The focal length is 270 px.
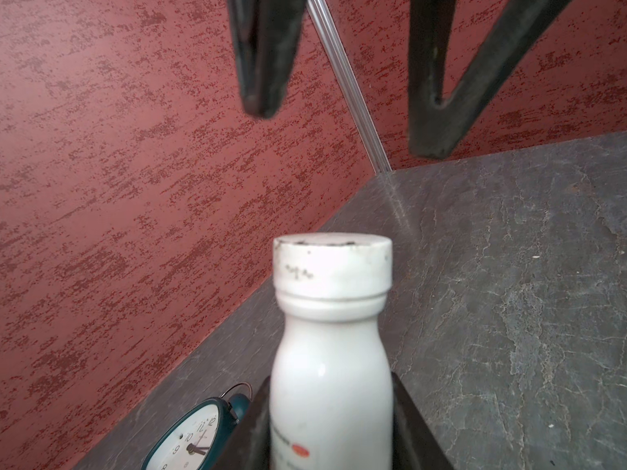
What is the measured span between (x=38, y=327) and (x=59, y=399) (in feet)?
0.353

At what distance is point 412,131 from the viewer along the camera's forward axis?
0.091 metres

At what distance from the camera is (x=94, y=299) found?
1.471 feet

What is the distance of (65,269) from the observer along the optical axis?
0.428m

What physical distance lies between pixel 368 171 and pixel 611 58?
0.502 metres

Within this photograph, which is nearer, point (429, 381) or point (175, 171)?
point (429, 381)

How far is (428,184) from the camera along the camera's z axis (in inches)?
21.49

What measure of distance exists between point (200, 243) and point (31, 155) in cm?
24.7

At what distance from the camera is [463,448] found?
0.193 metres

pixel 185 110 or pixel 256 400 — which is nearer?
pixel 256 400

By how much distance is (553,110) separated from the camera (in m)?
0.463

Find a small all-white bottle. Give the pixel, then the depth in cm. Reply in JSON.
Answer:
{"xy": [331, 362], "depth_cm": 6.4}

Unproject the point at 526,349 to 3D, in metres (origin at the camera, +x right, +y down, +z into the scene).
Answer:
(0.179, 0.090, 0.221)

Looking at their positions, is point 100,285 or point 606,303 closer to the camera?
point 606,303

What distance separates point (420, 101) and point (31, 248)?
1.750 feet

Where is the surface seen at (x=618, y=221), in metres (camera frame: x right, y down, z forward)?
(0.315, -0.013, 0.265)

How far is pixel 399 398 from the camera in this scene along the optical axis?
0.264 feet

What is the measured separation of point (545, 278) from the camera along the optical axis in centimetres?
25.9
